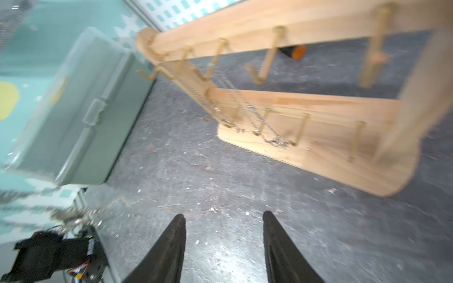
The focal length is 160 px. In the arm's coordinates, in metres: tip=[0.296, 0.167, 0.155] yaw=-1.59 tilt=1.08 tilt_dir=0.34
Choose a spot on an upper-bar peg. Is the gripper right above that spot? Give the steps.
Upper-bar peg: at (280, 34)
Where the gripper would land: (286, 230)
Offset right in the picture ≈ 0.056 m, after correcting for the viewing angle (in raw pixels, the point is left of the landing spot)
Offset up in the picture ≈ 0.086 m
Picture right, in the arm's axes = (cos(yaw), sin(yaw)) = (cos(-1.59), sin(-1.59)) = (-0.019, -1.000)
Picture up, in the arm's axes = (-sin(yaw), cos(yaw)) = (1.000, -0.019)
Move = offset right * picture right + offset up * picture up = 0.056 * (-0.019, -1.000) + 0.086 * (1.000, -0.019) = (0.085, -0.058) m
Goal = tip + move = (0.296, 0.167) + (0.085, -0.058) = (0.381, 0.109) m
Length of the move = sqrt(0.085^2 + (-0.058)^2) = 0.103 m
Lined up (within 0.02 m)? 0.103 >= 0.02, so no
